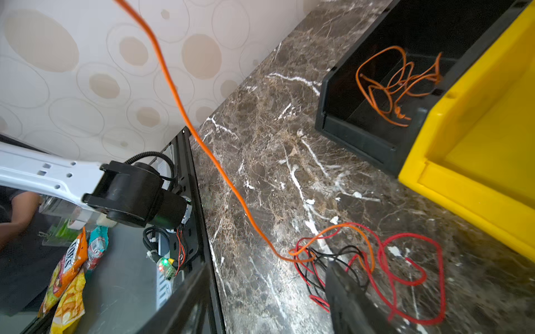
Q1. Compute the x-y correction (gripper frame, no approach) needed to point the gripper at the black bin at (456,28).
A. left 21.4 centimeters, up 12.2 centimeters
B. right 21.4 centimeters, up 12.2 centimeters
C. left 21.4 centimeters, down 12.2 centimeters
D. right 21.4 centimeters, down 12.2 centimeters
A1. B. right 21.4 centimeters, up 12.2 centimeters

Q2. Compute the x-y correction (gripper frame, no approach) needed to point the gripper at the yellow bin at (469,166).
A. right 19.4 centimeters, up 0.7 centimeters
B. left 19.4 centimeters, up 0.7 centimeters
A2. A. right 19.4 centimeters, up 0.7 centimeters

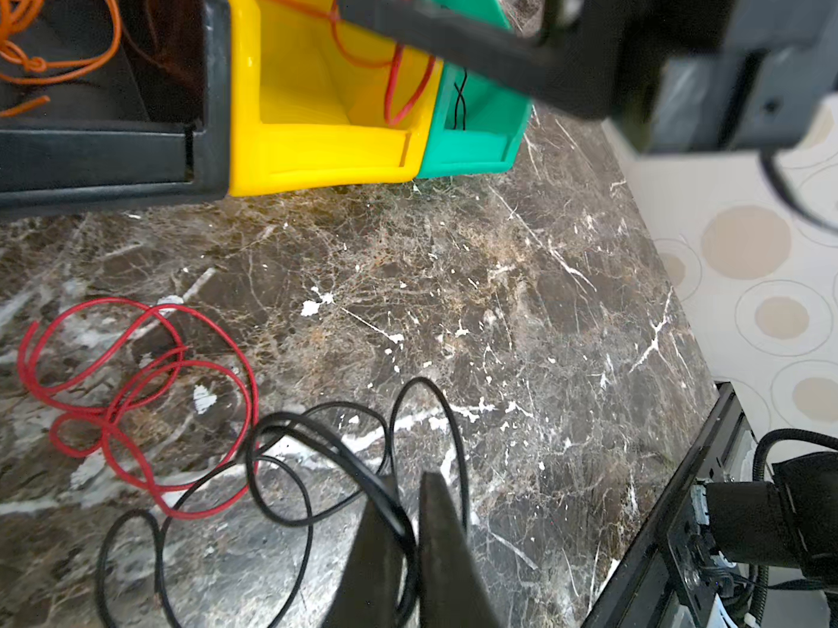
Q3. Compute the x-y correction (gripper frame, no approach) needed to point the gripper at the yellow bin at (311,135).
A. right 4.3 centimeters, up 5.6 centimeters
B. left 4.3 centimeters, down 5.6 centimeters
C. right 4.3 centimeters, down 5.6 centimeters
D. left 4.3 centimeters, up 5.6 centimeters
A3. D. left 4.3 centimeters, up 5.6 centimeters

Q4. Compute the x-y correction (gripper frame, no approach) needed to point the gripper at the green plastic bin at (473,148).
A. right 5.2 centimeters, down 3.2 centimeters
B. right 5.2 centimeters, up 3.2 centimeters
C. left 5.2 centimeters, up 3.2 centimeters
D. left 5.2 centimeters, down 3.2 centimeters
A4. B. right 5.2 centimeters, up 3.2 centimeters

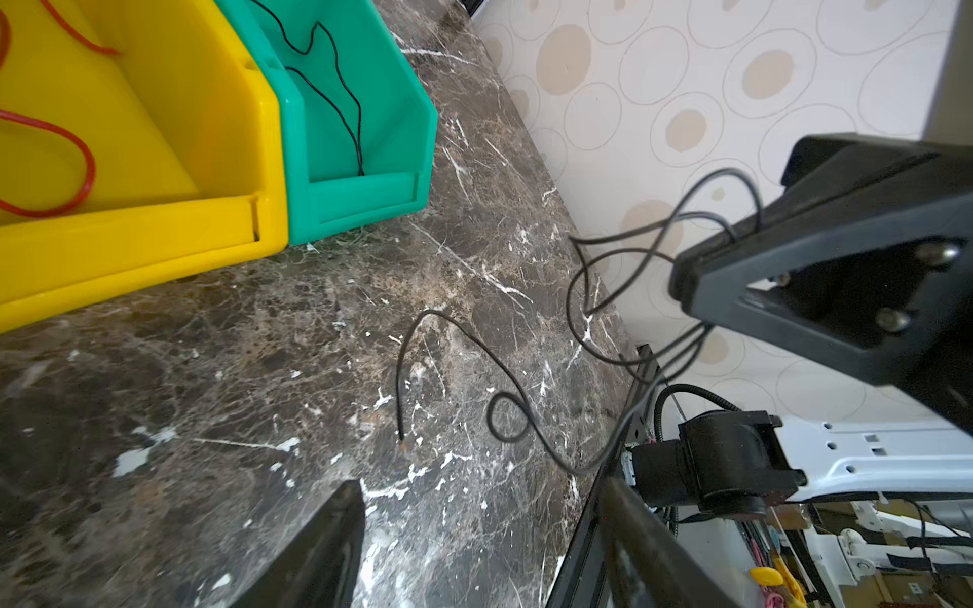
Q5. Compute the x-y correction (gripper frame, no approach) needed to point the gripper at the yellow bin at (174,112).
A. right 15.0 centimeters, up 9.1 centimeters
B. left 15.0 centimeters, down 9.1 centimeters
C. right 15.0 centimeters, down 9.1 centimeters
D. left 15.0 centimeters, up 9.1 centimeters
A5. D. left 15.0 centimeters, up 9.1 centimeters

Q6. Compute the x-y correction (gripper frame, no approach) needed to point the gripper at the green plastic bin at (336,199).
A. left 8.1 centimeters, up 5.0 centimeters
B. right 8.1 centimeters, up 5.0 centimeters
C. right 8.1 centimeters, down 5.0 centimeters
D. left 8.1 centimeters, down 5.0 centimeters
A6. A. left 8.1 centimeters, up 5.0 centimeters

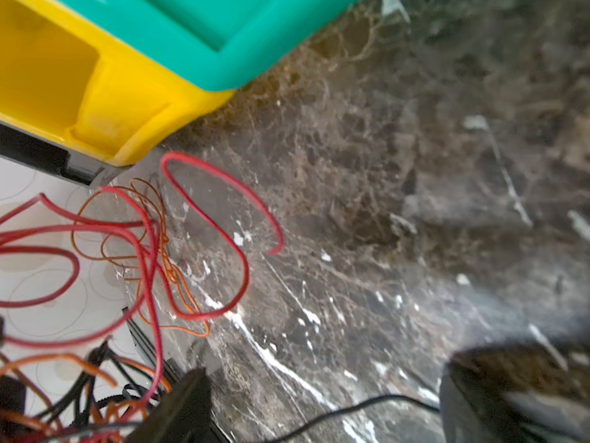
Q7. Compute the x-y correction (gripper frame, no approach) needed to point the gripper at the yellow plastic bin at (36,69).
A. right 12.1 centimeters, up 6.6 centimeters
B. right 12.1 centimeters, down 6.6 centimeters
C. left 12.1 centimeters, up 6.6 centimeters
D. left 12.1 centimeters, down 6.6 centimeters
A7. C. left 12.1 centimeters, up 6.6 centimeters

